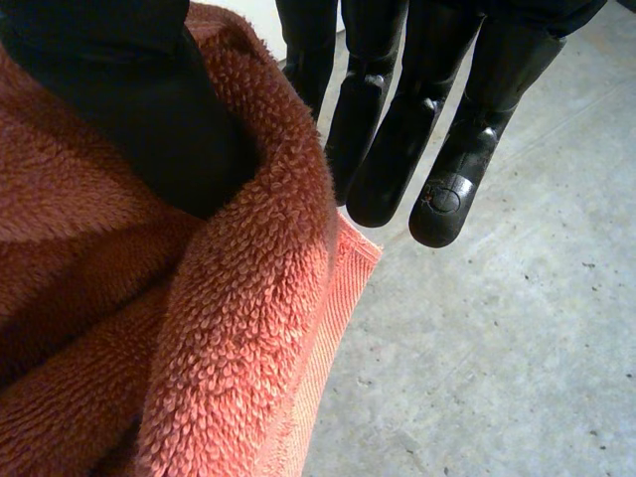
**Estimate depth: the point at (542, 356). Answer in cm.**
~71.0 centimeters.

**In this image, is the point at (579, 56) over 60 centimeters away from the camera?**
Yes.

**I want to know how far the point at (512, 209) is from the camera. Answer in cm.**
~83.4 centimeters.

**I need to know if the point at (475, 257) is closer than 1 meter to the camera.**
Yes.

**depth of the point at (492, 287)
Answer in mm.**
~766 millimeters.

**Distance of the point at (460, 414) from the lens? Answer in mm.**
~676 millimeters.

